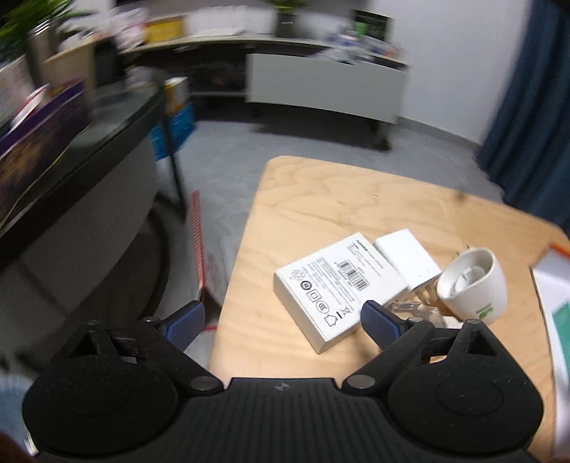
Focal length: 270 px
How far from the camera would you say the point at (202, 138) is? Don't use digits.
one thousand forty-six millimetres
how far is the point at (202, 138) from the point at (328, 199) in real life
Don't use digits.
nine hundred seventy millimetres
Quick one: the point at (222, 216) or the point at (328, 199), which is farther out from the camera?
the point at (222, 216)
the depth at the point at (228, 66)? Don't use digits.
nine hundred forty-five millimetres
whats closer to the camera the point at (465, 405) or the point at (347, 45)
the point at (465, 405)
Camera-to-point at (199, 127) range? Don't use digits.
one thousand one hundred thirteen millimetres
Give the 3D distance separating the point at (465, 405) and the point at (228, 66). Don't use digits.
one thousand two hundred thirty-seven millimetres
